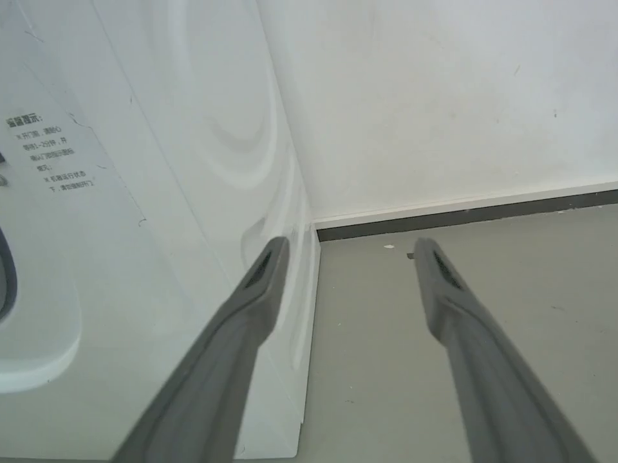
the washing machine near (129, 193) distance from viewpoint (cm)	20.8
the spot at pixel (344, 145) distance from viewpoint (cm)	69.8
the spot at pixel (76, 46) distance from viewpoint (cm)	18.1
the spot at pixel (86, 55) distance from viewpoint (cm)	18.7
the spot at pixel (586, 49) distance from viewpoint (cm)	53.5
the spot at pixel (472, 260) distance from viewpoint (cm)	67.3
